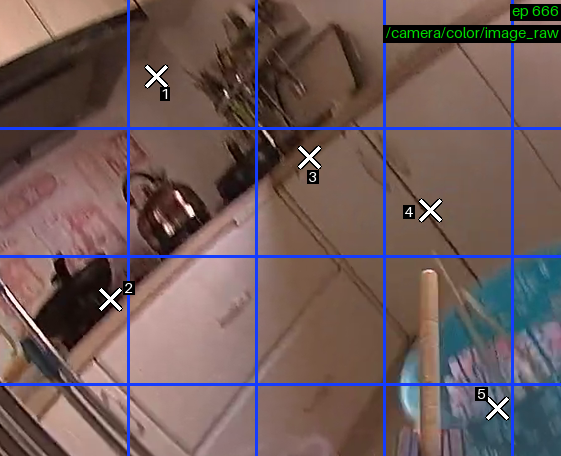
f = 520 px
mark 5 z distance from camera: 0.19 m.
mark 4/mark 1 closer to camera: Mark 4.
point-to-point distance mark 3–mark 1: 1.10 m.
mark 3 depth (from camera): 1.51 m.
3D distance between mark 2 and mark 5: 1.39 m.
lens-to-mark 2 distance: 1.45 m.
